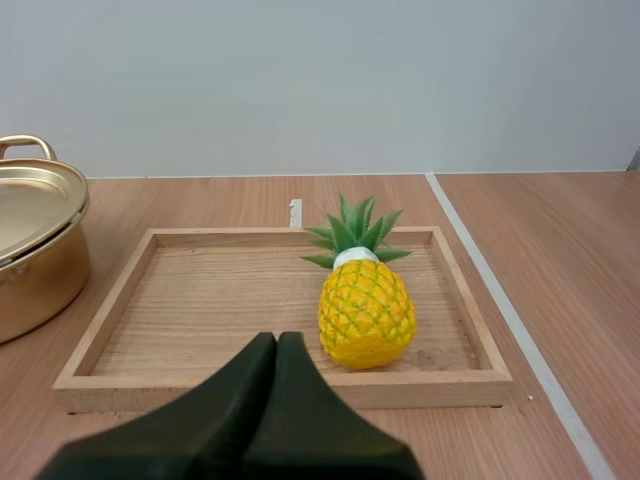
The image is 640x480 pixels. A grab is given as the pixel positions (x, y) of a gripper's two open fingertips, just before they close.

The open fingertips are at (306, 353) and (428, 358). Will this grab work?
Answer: No

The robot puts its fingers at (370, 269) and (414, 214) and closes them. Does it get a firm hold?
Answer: No

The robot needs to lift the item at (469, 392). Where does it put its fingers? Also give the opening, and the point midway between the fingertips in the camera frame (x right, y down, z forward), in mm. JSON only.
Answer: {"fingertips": [[294, 290], [415, 274]], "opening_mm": 86, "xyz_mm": [24, 26, 269]}

